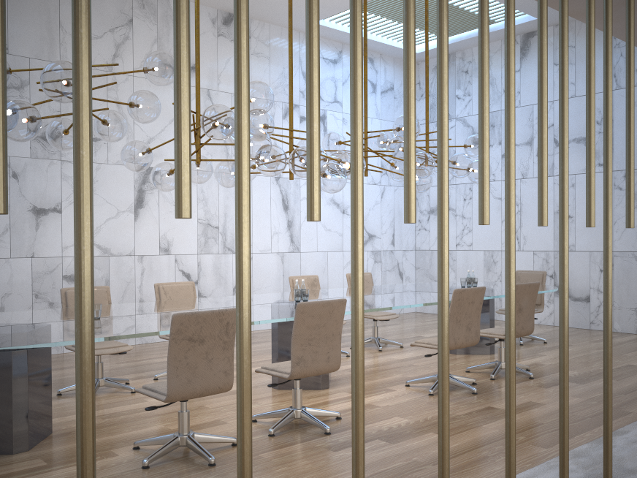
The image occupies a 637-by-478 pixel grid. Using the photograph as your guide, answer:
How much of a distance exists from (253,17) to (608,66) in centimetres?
931

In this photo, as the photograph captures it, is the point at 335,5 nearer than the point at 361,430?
No

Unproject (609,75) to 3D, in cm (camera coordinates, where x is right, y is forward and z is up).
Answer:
(79, 175, 44)

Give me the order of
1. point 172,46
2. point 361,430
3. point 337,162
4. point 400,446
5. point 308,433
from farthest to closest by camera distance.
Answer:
point 172,46 → point 337,162 → point 308,433 → point 400,446 → point 361,430

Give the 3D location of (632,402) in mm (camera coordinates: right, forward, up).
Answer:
(2767, 5658, -1440)

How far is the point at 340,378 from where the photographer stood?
6.76m

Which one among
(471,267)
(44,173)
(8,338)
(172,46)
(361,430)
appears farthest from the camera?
(471,267)

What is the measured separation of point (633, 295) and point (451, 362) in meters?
3.96

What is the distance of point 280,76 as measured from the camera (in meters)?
10.8

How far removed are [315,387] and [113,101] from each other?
3.16m

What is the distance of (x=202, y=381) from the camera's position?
4204 millimetres

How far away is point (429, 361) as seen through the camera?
7.67 metres

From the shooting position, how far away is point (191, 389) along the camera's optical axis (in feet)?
13.6

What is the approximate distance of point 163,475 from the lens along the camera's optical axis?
13.0 ft

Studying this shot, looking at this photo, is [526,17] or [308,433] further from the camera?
[526,17]

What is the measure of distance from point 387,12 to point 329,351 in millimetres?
7157

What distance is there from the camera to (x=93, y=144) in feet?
28.6

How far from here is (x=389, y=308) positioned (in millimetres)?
5845

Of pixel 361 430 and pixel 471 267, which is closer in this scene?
pixel 361 430

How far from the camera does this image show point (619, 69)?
996cm

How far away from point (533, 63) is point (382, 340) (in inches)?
224

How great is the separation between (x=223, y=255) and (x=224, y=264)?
0.49ft

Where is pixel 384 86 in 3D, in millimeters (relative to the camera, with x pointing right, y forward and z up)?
(1268, 12459, 2919)
